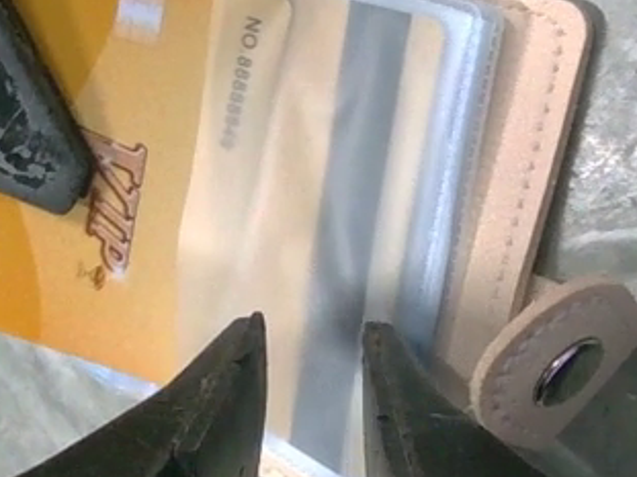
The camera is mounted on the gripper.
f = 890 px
pixel 197,179 depth estimate	17.0 cm
farther-by pixel 314,453 vs pixel 478,168	3.4 cm
pixel 54,56 vs pixel 74,459 farther	pixel 54,56
straight-line distance pixel 197,179 to pixel 478,168	5.7 cm
